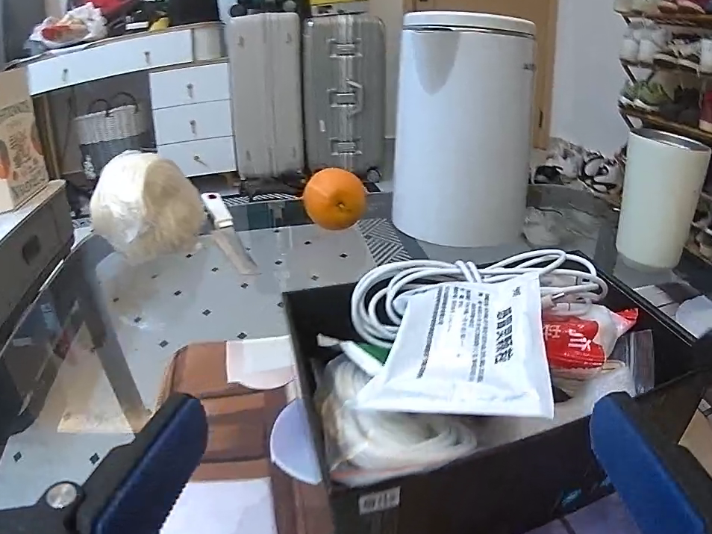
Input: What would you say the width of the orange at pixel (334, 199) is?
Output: about 6.5 cm
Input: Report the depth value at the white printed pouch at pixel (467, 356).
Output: about 16.9 cm
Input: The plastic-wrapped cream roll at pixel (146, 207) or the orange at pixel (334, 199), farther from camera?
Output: the orange
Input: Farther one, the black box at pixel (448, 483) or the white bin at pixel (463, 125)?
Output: the white bin
